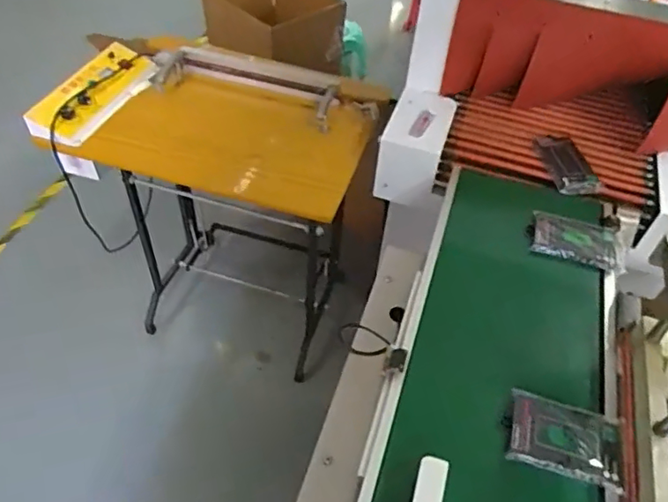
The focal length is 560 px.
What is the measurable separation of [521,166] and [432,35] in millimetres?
307

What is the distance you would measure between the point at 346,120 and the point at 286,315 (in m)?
0.679

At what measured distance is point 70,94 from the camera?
117.6cm

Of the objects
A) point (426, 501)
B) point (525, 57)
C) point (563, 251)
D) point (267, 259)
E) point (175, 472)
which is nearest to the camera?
point (426, 501)

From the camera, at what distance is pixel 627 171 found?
106.0 centimetres

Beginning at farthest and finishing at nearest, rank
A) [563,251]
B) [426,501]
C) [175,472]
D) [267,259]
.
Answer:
[267,259]
[175,472]
[563,251]
[426,501]

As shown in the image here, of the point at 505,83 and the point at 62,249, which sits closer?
the point at 505,83

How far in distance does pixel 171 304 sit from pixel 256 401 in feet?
1.261

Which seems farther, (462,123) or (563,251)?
(462,123)

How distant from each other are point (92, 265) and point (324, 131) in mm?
930

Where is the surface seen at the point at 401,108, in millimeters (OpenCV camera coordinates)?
(137, -289, 1116)

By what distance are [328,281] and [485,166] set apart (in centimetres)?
70.9

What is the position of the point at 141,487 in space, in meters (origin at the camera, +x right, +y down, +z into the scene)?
(-0.503, 0.615, 1.518)

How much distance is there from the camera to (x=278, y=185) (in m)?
1.145

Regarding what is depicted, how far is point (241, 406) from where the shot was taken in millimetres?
1601

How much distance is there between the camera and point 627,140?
108.3 cm

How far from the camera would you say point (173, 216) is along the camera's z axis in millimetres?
1568

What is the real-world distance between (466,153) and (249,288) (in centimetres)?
85.8

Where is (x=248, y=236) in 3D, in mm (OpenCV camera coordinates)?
(-264, -48, 1723)

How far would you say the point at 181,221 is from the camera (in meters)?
1.585

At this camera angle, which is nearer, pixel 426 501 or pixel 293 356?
pixel 426 501

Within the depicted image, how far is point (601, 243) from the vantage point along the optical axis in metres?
0.901

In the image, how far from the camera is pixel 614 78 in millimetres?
1016
